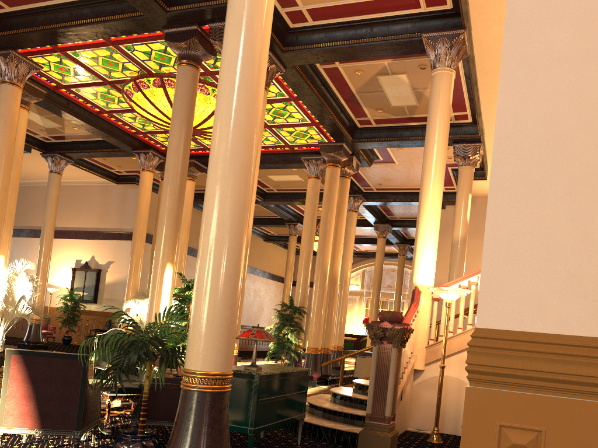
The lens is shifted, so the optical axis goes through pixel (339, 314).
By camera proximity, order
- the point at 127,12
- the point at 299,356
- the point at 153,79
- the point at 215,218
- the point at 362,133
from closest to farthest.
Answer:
the point at 215,218 → the point at 127,12 → the point at 153,79 → the point at 362,133 → the point at 299,356

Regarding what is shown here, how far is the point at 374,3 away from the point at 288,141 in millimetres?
6041

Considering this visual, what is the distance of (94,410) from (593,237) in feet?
14.1

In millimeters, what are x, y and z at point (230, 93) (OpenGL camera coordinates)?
(-821, 1628, -3730)

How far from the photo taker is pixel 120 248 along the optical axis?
61.7ft

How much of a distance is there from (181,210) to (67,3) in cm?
385

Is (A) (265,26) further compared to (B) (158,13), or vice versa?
(B) (158,13)

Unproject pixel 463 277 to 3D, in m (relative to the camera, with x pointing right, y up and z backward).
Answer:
(1.82, 0.54, -7.42)

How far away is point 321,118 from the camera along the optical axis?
11.0 m

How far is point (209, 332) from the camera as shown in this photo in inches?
144

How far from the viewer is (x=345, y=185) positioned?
13146 millimetres

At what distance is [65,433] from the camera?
4227 mm

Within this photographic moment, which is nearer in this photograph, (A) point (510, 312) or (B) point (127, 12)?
(A) point (510, 312)

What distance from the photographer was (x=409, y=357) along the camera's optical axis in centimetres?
719

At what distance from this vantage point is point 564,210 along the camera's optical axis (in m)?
1.68

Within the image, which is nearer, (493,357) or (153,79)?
(493,357)

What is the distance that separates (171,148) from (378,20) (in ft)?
12.3

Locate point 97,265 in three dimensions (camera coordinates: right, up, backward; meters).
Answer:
(-9.08, 1.85, -19.07)

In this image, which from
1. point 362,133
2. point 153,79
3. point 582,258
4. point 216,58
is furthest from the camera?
point 362,133

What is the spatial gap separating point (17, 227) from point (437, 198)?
1956cm

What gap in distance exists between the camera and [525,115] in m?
1.75

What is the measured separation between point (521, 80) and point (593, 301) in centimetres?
80

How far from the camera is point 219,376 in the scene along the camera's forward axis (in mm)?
3679
